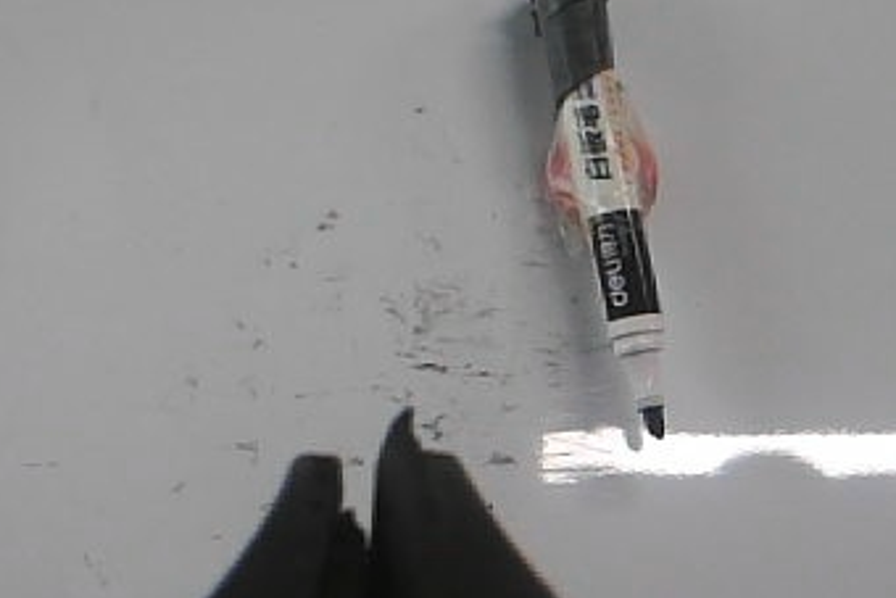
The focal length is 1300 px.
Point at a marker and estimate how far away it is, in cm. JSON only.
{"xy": [604, 172], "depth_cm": 33.7}
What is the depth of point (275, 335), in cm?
35.8
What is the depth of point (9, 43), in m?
0.379
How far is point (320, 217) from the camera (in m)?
0.364
